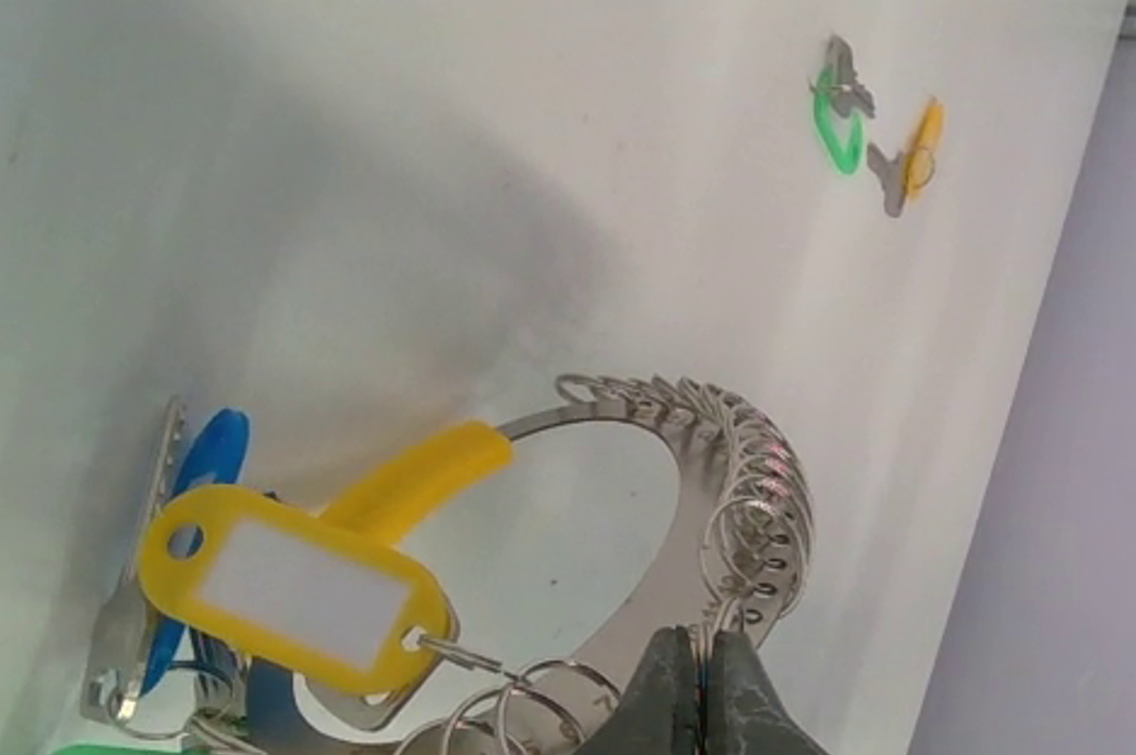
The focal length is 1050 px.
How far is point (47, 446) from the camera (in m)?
0.156
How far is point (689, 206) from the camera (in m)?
0.304
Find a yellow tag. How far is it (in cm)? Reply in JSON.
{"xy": [299, 589], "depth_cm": 16.6}
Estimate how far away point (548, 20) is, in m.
0.230
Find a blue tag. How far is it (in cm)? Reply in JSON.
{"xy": [214, 460], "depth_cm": 17.7}
